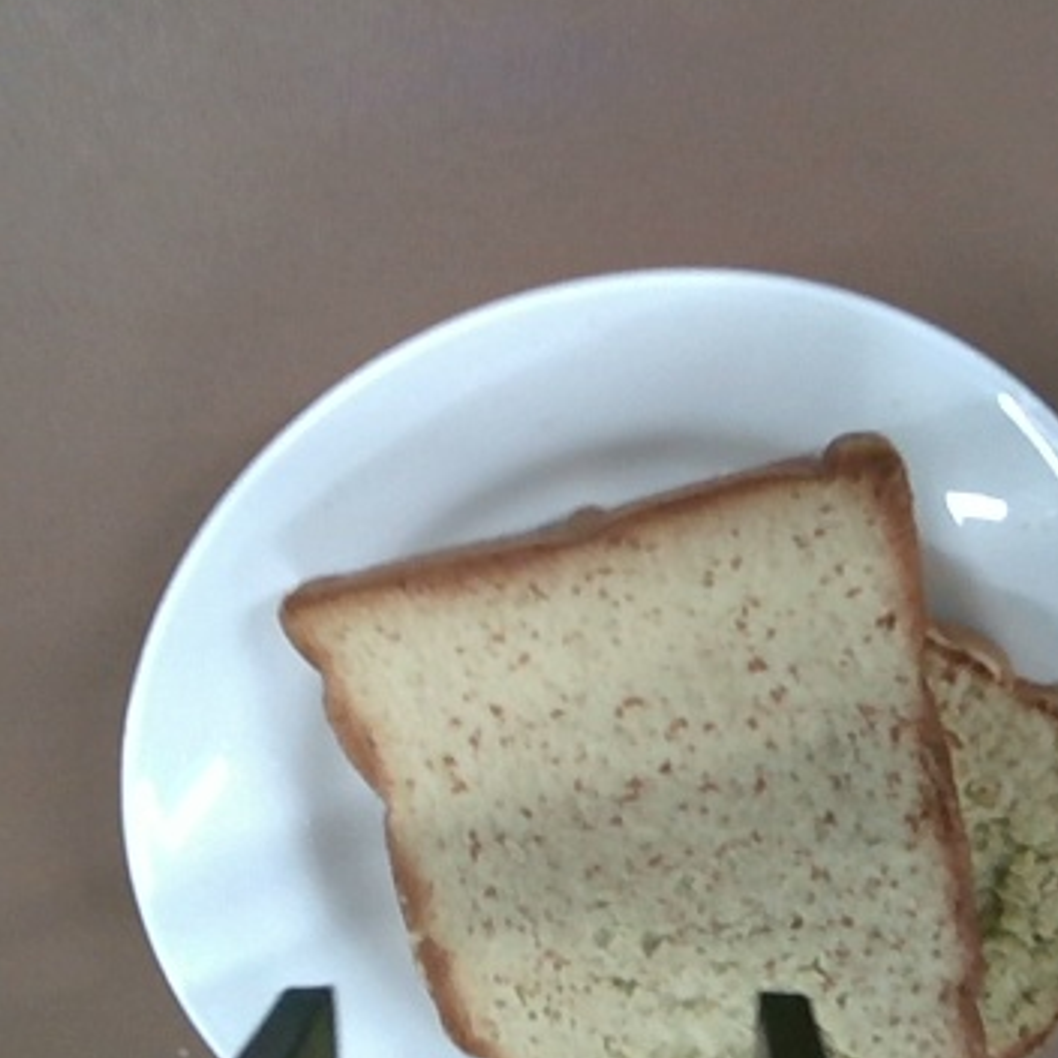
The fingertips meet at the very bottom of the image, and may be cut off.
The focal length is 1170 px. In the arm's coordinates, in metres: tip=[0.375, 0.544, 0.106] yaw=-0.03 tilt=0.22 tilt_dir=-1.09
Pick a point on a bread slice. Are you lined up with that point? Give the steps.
Bread slice: pixel (644, 731)
Where the gripper would land: (532, 828)
Gap right in the picture ~ 0.022 m
Gap up in the picture ~ 0.019 m
Picture right, in the arm's axes = (cos(yaw), sin(yaw)) = (cos(-0.03), sin(-0.03)) = (1.000, -0.030)
Picture up, in the arm's axes = (-sin(yaw), cos(yaw)) = (0.030, 1.000)
Move = gap right * picture right + gap up * picture up = 0.022 * (1.000, -0.030) + 0.019 * (0.030, 1.000) = (0.023, 0.018) m
Goal = tip + move = (0.375, 0.544) + (0.023, 0.018) = (0.398, 0.562) m
Distance to move = sqrt(0.023**2 + 0.018**2) = 0.029 m
Lined up (within 0.02 m)? 0.029 >= 0.02, so no
